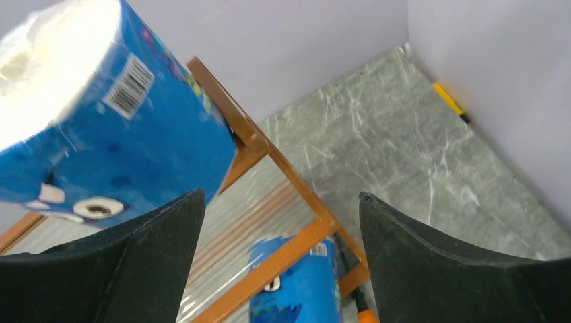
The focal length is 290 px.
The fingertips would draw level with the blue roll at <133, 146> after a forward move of 0.5 centimetres.
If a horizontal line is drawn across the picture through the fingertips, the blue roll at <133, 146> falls above it.
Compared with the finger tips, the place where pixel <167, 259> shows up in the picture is lower.
